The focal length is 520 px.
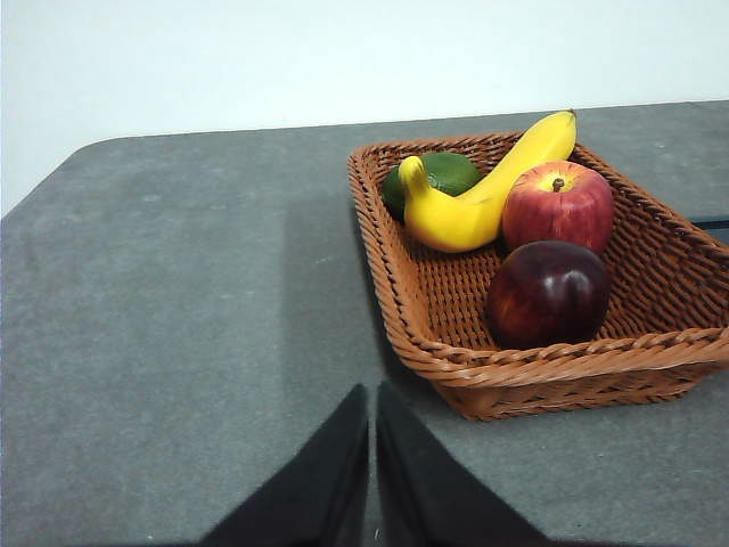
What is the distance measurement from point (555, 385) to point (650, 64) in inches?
25.10

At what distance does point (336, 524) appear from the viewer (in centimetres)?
7.9

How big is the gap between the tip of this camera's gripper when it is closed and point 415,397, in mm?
167

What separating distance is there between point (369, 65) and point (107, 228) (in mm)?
379

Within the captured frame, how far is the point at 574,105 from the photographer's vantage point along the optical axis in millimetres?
726

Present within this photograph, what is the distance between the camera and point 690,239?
0.297 meters

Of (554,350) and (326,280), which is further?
(326,280)

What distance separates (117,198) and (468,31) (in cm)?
45.9

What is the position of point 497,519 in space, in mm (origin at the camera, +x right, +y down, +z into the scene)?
(17, 33, 71)

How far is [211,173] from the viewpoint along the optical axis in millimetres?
567

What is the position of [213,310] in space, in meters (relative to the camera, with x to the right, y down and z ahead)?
(-0.110, 0.025, 0.356)

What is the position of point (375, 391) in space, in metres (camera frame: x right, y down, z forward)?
(0.001, 0.066, 0.289)

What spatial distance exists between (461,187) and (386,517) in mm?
317

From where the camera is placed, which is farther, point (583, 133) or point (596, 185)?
point (583, 133)

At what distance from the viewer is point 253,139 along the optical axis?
2.177 ft

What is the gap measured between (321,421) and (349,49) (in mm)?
518

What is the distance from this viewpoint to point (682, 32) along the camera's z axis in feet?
2.244

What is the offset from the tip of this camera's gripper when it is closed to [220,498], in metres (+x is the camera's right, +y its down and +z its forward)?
(-0.070, 0.072, 0.113)

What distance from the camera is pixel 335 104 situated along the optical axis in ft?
2.242

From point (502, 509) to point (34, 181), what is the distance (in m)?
0.792

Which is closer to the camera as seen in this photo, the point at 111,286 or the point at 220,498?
the point at 220,498

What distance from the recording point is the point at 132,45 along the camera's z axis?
61.5 cm

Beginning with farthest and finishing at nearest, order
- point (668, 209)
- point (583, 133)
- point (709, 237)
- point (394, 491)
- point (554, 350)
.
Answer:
point (583, 133) → point (668, 209) → point (709, 237) → point (554, 350) → point (394, 491)

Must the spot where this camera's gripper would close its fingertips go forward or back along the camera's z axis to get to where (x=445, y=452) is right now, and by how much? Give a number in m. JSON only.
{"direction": "back", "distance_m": 0.034}

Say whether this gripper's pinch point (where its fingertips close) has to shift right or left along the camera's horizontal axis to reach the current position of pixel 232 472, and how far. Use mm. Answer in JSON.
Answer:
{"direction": "left", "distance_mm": 68}

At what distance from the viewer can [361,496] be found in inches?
4.17

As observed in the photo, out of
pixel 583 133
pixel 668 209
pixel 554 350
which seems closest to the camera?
pixel 554 350
